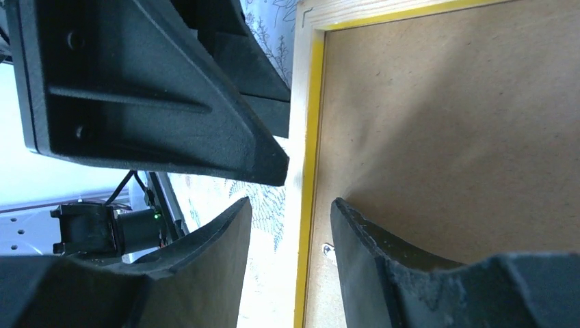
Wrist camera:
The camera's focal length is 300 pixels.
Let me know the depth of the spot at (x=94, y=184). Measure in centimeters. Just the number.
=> 71.0
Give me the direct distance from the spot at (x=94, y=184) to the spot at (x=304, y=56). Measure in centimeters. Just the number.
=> 74.8
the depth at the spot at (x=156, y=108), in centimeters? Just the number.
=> 10.3
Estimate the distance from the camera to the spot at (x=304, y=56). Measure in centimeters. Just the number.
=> 14.9
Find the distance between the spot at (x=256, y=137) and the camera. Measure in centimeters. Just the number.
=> 10.2
